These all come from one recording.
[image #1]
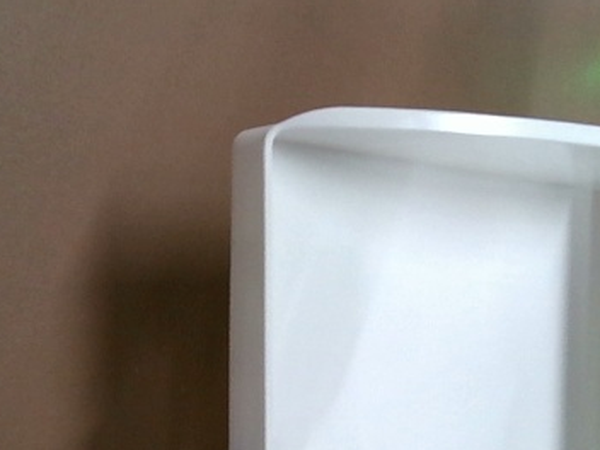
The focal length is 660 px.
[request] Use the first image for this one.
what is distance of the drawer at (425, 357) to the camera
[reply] Roughly 0.220 metres
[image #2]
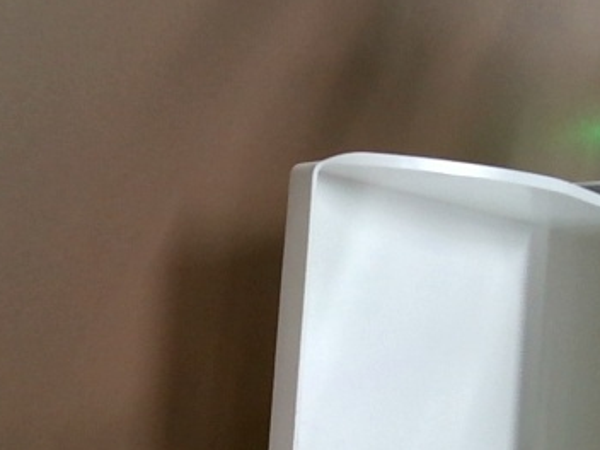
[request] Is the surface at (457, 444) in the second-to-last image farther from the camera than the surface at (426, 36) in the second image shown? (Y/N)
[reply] N
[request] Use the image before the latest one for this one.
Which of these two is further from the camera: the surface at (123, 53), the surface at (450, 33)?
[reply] The surface at (450, 33)
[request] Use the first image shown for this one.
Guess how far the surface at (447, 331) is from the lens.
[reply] Roughly 0.225 metres
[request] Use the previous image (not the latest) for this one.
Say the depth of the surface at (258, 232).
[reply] Roughly 0.148 metres
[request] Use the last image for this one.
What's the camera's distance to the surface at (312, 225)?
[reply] Roughly 0.223 metres
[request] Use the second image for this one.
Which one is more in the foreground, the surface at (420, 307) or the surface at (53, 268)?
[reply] The surface at (53, 268)
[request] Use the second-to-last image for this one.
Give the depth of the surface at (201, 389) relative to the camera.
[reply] Roughly 0.236 metres
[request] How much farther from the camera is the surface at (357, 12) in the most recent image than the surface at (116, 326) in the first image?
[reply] 0.163 metres
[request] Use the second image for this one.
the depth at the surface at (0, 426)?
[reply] Roughly 0.228 metres
